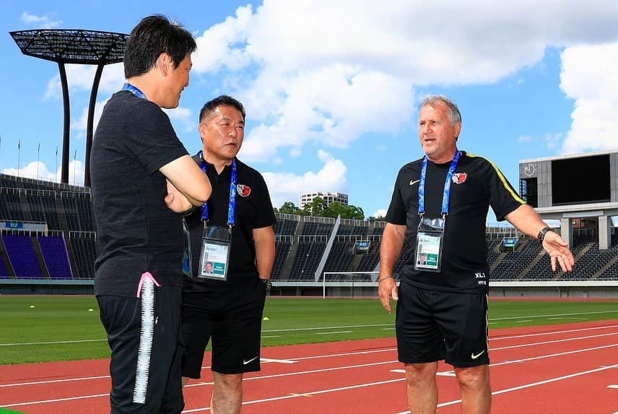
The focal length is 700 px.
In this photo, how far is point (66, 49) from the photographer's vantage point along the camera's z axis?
65.9 m

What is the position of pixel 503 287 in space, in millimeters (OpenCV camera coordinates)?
(14965, 6219, 53781)

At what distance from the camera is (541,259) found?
179ft

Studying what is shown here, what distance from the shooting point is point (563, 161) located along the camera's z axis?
143 ft

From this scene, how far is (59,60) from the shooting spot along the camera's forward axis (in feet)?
219

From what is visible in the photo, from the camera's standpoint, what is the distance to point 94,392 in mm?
7227

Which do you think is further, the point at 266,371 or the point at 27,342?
the point at 27,342

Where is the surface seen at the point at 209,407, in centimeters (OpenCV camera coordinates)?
(-91, 181, 634)

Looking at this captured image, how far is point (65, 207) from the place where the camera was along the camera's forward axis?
66.2 m

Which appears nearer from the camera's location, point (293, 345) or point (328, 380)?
point (328, 380)

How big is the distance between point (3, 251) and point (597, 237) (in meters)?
47.4

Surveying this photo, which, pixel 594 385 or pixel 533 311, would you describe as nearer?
pixel 594 385

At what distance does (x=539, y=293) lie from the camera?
51719 millimetres

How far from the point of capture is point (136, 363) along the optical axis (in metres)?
2.54

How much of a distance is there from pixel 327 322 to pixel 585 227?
3980cm

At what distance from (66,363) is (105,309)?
8049 millimetres

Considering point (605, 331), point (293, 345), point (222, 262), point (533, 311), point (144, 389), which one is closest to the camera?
point (144, 389)

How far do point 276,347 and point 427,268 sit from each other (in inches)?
327

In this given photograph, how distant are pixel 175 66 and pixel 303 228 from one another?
226 ft

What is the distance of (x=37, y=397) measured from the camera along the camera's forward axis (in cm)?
697

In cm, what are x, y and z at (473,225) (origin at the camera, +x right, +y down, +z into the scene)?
(105, 12, 447)

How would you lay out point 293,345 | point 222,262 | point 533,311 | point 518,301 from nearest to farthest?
1. point 222,262
2. point 293,345
3. point 533,311
4. point 518,301

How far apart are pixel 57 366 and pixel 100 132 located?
777cm
